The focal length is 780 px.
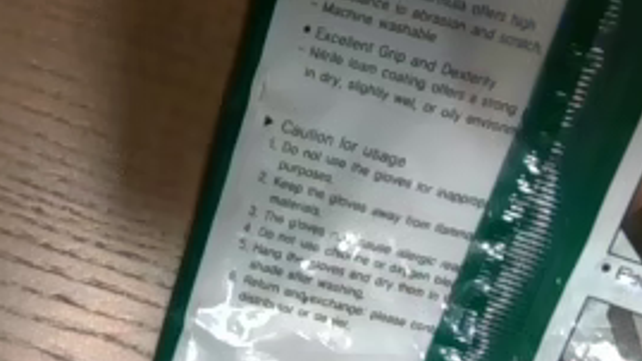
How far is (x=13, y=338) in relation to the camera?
0.164 metres

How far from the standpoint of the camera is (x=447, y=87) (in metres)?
0.150

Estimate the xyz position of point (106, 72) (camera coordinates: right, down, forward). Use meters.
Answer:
(-0.044, -0.022, 0.155)

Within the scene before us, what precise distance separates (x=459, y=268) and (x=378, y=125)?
32mm

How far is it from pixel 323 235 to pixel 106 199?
1.82 inches

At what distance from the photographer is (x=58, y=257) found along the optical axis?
0.161m

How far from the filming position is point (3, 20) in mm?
152

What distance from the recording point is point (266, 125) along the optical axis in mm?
150

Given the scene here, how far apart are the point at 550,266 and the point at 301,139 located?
53 millimetres

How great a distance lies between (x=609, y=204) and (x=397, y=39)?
0.050 meters

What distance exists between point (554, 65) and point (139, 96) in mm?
79

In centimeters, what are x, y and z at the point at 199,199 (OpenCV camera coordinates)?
(-2.6, 0.4, 16.0)

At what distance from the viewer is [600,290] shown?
0.158m

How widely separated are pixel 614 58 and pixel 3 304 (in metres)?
0.131

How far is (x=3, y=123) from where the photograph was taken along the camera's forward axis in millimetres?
155

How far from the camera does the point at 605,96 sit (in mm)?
151

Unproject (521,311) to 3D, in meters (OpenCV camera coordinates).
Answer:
(0.038, 0.026, 0.159)

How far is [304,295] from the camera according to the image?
15.7 cm
